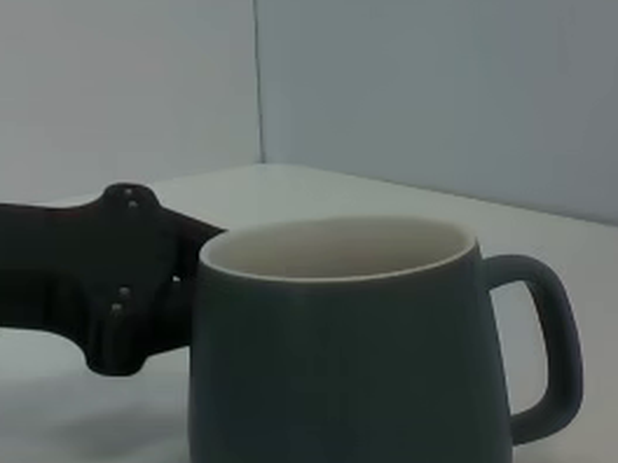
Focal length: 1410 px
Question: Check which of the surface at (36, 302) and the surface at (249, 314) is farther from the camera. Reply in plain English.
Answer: The more distant is the surface at (36, 302).

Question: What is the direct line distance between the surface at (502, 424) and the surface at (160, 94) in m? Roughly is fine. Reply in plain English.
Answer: About 0.64 meters.

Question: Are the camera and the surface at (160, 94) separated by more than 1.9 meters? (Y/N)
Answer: N

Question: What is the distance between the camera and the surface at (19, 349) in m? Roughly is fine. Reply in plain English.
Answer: Estimated at 0.63 meters.

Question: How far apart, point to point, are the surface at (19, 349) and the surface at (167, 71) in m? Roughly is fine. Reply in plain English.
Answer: That's roughly 0.42 meters.

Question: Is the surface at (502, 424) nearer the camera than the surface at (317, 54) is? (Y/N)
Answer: Y

